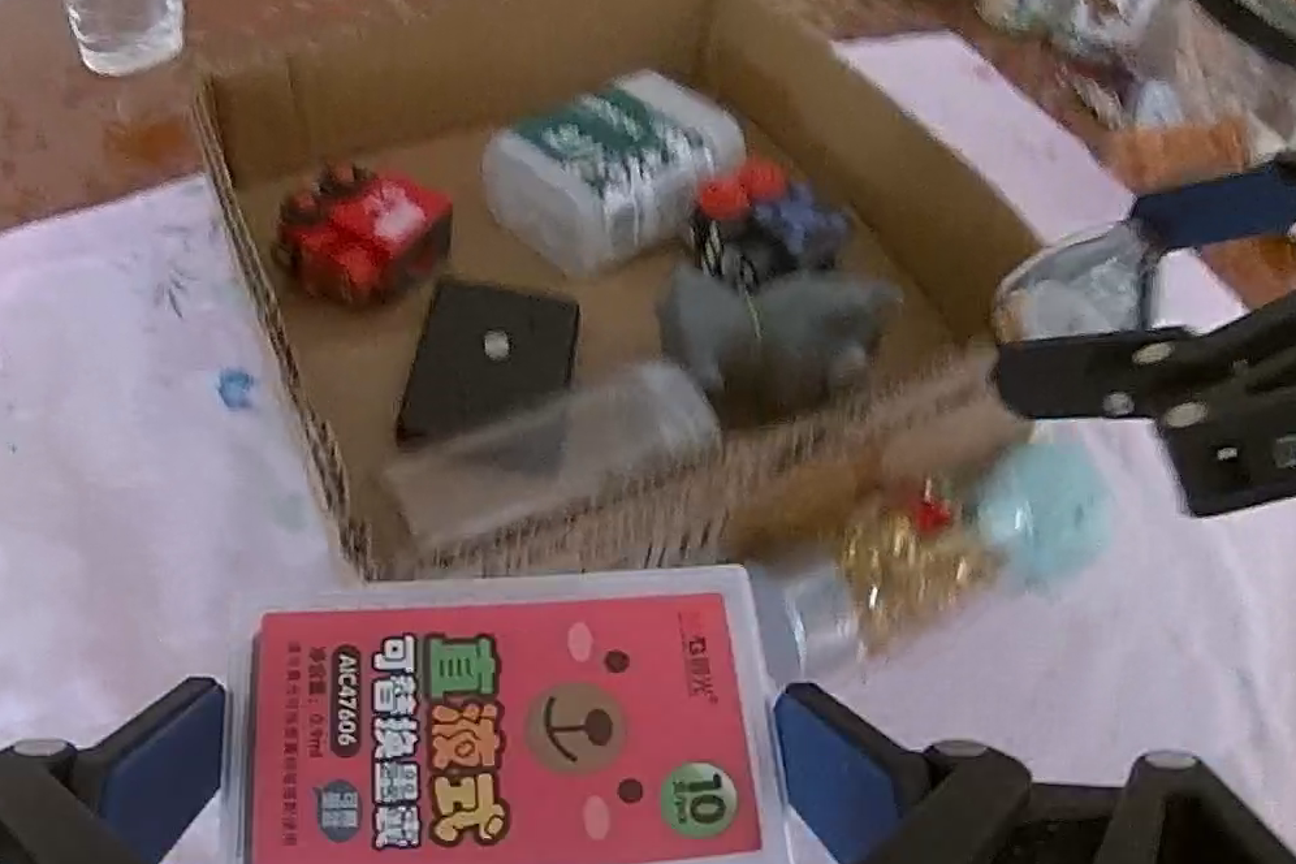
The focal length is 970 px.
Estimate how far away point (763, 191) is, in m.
0.340
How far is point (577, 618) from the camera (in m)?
0.152
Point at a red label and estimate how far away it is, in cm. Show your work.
Location: (510, 743)
Edges: (251, 751), (746, 727)
Size in the image = √((746 - 251)² + (751 - 727)²) = 496 px
Real size ≈ 7.6 cm
Depth = focal length × real size / size in the image = 970 × 7.6 / 496 = 14.9 cm
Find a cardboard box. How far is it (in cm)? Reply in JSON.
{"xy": [865, 102], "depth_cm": 35.2}
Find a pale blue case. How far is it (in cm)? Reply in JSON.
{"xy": [1044, 509], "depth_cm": 29.3}
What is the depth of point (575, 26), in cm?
40.0
